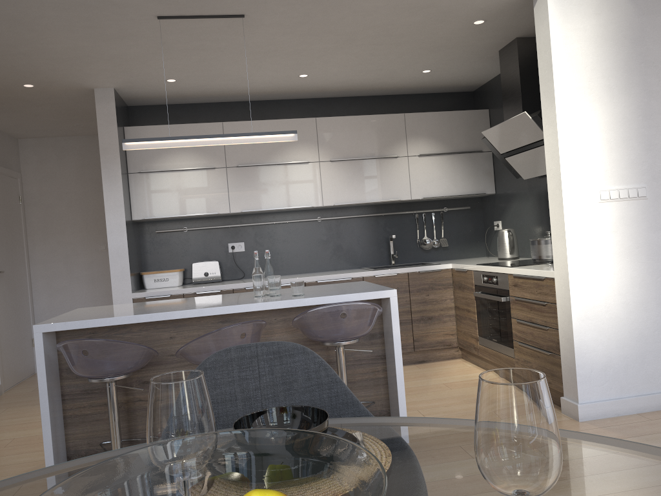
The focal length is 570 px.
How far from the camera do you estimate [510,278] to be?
3.94 meters

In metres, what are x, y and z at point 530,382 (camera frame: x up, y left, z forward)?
(-0.13, -0.19, 0.54)

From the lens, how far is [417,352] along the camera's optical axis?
5.02 metres

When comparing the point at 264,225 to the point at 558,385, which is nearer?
the point at 558,385

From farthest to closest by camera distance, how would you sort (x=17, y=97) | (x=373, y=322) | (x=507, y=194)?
1. (x=507, y=194)
2. (x=17, y=97)
3. (x=373, y=322)

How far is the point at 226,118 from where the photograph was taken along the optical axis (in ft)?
17.4

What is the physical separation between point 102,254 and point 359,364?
406 centimetres

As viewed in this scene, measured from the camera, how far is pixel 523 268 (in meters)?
3.77

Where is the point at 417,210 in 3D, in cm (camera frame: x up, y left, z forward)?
(37, -86, 560)

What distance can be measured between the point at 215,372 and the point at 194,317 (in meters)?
1.74

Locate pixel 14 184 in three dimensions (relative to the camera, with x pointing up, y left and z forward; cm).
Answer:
(66, 327, 592)

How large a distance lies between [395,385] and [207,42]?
247 centimetres

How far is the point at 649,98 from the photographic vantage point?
333 cm

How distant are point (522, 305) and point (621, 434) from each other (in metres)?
1.04

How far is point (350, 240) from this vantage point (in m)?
5.49

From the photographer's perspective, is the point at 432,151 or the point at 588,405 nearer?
the point at 588,405

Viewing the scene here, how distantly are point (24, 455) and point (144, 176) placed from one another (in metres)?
2.36

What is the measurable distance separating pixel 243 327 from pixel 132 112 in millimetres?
3214

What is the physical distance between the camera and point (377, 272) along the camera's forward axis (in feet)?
16.1

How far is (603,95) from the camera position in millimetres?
3282

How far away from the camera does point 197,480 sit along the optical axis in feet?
1.84

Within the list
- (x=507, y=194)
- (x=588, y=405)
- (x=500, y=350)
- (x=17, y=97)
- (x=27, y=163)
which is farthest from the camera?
(x=27, y=163)
